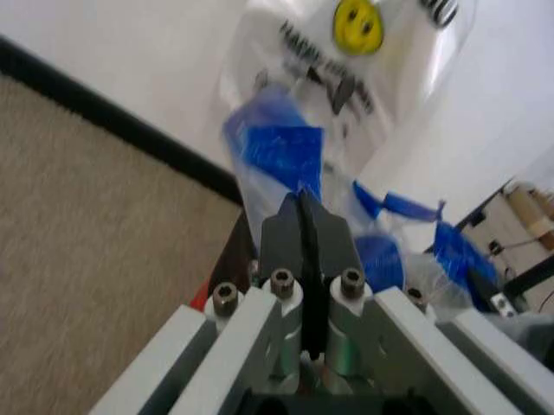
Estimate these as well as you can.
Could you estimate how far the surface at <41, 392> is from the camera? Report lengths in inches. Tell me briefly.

In camera coordinates, the surface at <41, 392> has a depth of 12.2in.

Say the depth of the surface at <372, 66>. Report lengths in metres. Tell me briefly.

From where the picture was taken, the surface at <372, 66> is about 0.454m away.

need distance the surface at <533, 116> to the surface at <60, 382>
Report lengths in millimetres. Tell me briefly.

The real-world distance between the surface at <533, 116> and the surface at <60, 382> is approximately 843mm.

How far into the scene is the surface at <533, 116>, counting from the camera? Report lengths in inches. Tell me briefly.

The distance between the lens and the surface at <533, 116> is 21.6in.

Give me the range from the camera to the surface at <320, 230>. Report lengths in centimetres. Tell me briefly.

The surface at <320, 230> lies at roughly 11.0cm from the camera.

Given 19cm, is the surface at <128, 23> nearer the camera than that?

no

